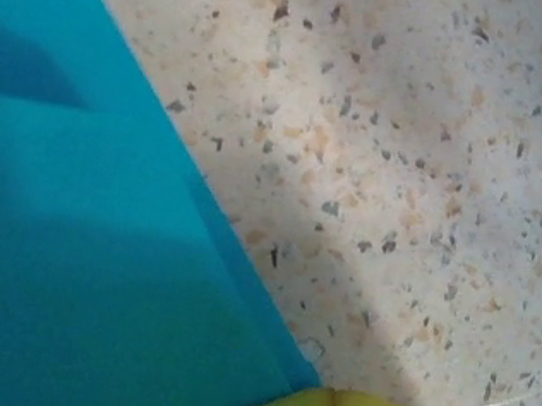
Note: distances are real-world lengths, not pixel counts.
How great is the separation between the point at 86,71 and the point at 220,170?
0.02m

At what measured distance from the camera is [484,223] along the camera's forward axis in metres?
0.11

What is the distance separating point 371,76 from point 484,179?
30 mm

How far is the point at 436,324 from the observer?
0.11 metres

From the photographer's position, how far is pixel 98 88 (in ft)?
0.24

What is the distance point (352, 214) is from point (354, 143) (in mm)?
11

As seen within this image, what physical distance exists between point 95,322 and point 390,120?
52 millimetres

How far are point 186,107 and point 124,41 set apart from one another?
0.036 ft

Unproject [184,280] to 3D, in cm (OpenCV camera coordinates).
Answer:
(-1.0, 0.9, 8.2)

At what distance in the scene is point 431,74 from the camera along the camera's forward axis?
4.10 inches

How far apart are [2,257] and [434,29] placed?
71 mm

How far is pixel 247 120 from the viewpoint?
8.8cm

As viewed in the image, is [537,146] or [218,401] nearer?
[218,401]

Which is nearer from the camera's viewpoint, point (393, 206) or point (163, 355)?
point (163, 355)

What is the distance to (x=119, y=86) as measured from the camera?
76 mm

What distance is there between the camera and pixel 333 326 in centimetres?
9.7

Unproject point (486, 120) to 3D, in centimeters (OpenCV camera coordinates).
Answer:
(3.7, -1.4, 11.1)

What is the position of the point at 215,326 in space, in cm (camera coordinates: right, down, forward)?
(-0.7, 1.5, 8.4)

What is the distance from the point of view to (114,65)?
0.250 ft

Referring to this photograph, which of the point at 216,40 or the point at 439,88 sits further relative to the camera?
the point at 439,88

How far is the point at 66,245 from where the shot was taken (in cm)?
7.4
